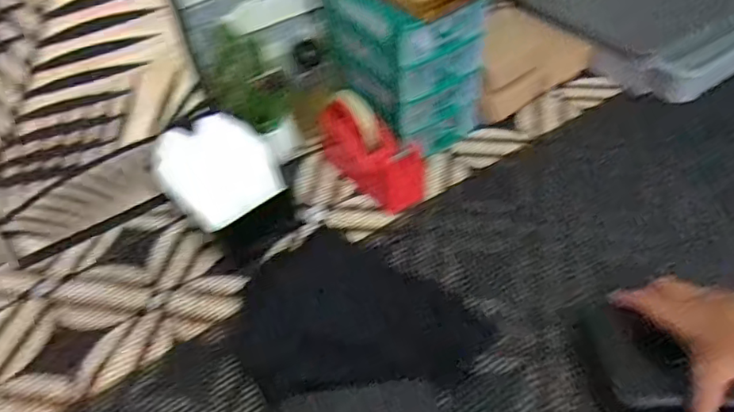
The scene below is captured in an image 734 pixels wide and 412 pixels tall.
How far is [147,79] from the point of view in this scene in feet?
2.28

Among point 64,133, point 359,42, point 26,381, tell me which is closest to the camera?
point 26,381

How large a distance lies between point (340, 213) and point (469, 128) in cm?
22.4

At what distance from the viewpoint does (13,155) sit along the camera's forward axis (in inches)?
25.67

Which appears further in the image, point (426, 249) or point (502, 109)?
point (502, 109)

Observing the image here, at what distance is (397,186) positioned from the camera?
74.3 cm

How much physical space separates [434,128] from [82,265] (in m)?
0.47

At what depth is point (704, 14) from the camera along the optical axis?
986 mm

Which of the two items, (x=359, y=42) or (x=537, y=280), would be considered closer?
(x=537, y=280)

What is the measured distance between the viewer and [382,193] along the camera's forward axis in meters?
0.75

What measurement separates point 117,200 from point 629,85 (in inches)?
28.59

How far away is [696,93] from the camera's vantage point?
793 millimetres

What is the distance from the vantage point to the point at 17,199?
0.68m

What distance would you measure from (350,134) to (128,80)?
268 millimetres

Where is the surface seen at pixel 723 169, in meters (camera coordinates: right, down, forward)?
(0.419, -0.042, 0.694)

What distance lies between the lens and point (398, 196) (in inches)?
29.32

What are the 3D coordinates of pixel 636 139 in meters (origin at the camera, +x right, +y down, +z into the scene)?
(0.354, -0.087, 0.775)

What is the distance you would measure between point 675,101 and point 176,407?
729 millimetres

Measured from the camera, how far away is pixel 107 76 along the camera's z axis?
67.2 cm

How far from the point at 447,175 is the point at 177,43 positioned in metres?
0.37

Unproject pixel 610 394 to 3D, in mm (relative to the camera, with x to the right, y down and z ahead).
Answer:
(217, 168, 525)

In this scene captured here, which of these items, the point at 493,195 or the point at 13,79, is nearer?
the point at 13,79

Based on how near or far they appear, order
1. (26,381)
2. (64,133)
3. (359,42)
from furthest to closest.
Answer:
(359,42) > (64,133) > (26,381)
